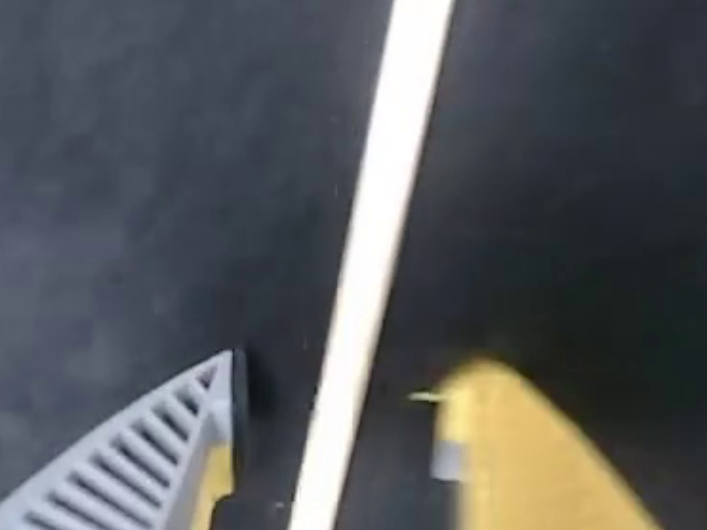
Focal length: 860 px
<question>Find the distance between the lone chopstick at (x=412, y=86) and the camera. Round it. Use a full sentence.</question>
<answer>The lone chopstick at (x=412, y=86) sits 5 inches from the camera.</answer>
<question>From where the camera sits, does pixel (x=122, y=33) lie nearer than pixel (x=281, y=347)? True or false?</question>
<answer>true</answer>
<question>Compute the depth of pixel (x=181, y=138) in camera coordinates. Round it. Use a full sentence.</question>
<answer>Pixel (x=181, y=138) has a depth from the camera of 5 inches.</answer>
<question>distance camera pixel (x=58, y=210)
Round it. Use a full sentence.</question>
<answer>Pixel (x=58, y=210) lies at roughly 5 inches from the camera.</answer>
